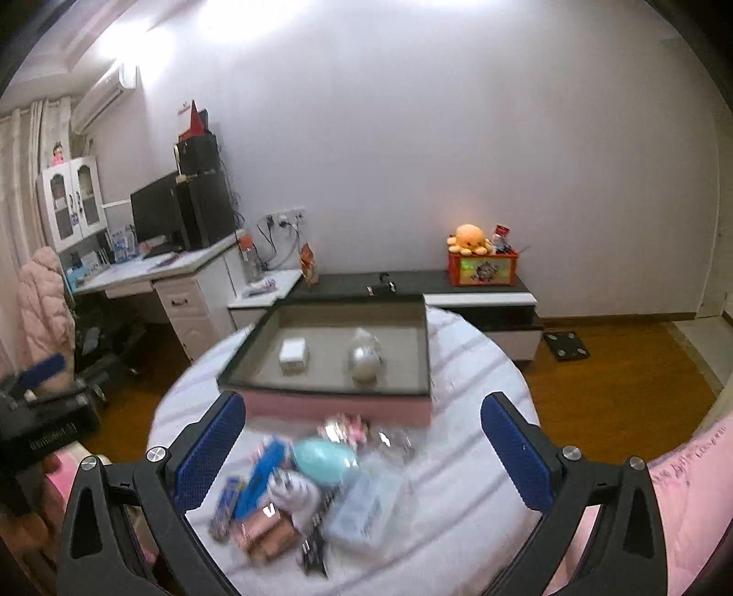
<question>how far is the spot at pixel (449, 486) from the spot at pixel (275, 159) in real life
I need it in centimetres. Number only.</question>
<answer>153.3</answer>
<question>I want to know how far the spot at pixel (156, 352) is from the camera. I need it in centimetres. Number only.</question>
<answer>178.0</answer>
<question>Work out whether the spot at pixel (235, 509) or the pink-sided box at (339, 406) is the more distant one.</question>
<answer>pink-sided box at (339, 406)</answer>
